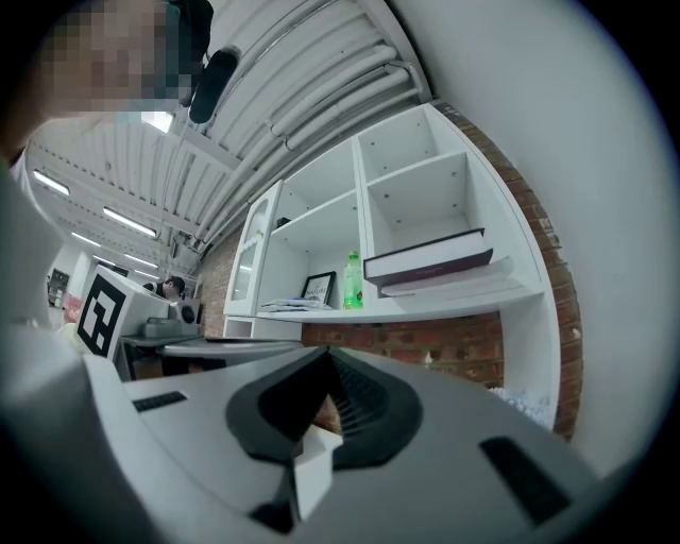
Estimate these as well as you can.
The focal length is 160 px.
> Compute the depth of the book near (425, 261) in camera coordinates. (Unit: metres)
0.177
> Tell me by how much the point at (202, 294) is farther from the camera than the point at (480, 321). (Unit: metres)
1.858
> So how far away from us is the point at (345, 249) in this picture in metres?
0.664
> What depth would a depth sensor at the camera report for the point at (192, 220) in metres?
2.394
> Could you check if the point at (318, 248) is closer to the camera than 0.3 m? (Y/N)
N
